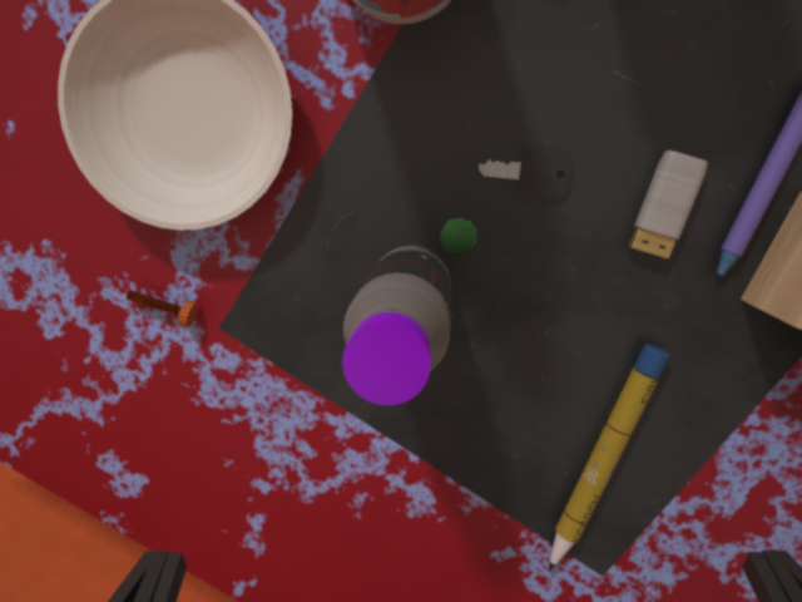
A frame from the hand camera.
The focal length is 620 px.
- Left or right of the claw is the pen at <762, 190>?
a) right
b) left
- a) right
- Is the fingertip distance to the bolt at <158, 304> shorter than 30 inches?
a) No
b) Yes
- b) Yes
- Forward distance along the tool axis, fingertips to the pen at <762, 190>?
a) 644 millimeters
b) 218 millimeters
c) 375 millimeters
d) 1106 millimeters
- b) 218 millimeters
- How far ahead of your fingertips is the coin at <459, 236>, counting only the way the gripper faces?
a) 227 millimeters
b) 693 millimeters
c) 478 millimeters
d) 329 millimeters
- a) 227 millimeters
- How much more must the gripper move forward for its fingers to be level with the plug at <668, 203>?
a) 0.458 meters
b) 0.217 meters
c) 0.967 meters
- b) 0.217 meters
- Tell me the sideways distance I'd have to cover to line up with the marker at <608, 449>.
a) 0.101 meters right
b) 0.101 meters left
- a) 0.101 meters right
